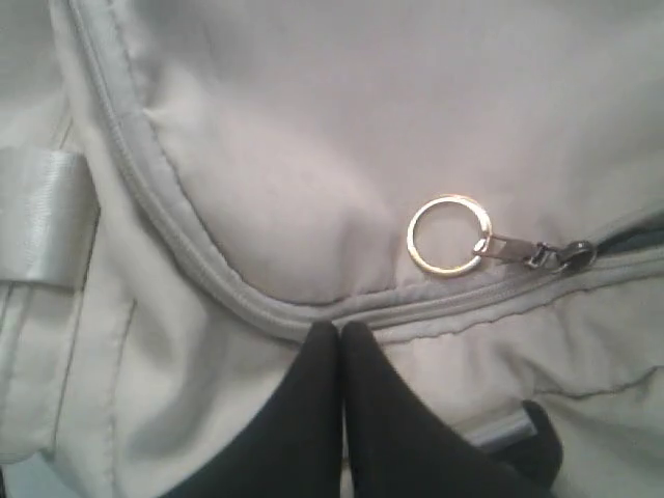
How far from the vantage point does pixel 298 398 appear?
0.277 ft

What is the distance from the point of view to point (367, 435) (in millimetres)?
73

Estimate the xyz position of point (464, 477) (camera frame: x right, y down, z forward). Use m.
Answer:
(0.016, 0.029, 0.061)

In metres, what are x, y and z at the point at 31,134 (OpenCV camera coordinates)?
(-0.149, -0.047, 0.257)

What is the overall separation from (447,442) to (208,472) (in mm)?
32

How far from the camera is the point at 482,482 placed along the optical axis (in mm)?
59

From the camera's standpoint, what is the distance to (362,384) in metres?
0.089

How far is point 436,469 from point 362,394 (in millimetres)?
24

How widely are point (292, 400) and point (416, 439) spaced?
0.073ft

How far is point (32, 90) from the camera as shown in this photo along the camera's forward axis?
0.868 ft

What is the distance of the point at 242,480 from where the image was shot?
0.062 meters

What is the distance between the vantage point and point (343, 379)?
9.6 centimetres

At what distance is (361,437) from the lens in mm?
75

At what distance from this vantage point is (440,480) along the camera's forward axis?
0.197ft

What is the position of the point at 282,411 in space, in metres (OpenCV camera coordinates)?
(-0.008, 0.029, 0.081)

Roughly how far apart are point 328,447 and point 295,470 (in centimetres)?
1.2
